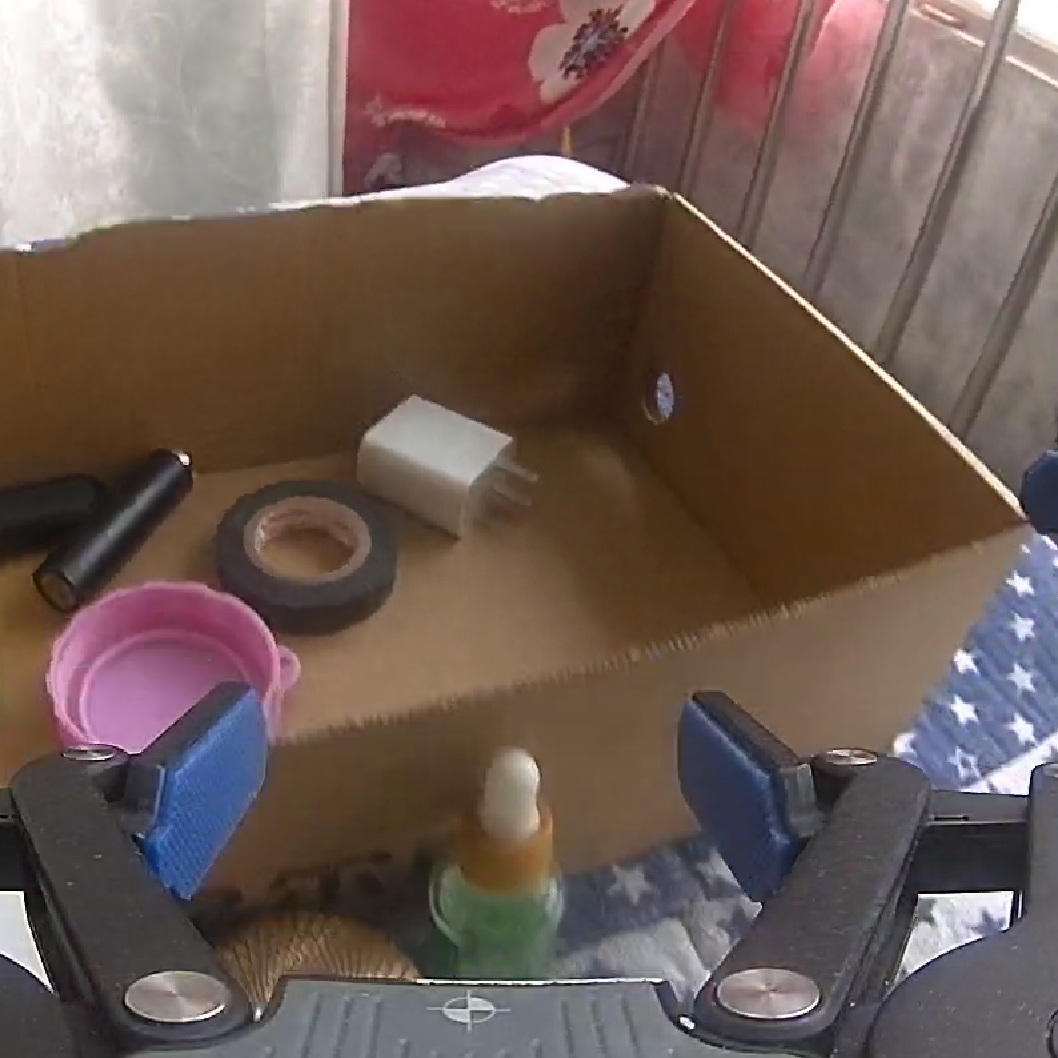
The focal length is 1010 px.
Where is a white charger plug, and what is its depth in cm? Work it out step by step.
Pixel: (432, 463)
Endpoints: (367, 433), (523, 506)
Size in pixels = √((523 − 367)² + (506 − 433)²) = 172 px
Real size ≈ 6.4 cm
Depth = focal length × real size / size in pixels = 1010 × 6.4 / 172 = 37.6 cm
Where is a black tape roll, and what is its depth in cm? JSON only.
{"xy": [308, 558], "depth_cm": 34.7}
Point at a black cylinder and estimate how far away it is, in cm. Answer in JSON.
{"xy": [112, 529], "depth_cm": 32.4}
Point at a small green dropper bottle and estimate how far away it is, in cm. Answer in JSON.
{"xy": [499, 876], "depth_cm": 18.9}
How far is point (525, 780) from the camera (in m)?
0.189
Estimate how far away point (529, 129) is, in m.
1.355
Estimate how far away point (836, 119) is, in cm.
119.4
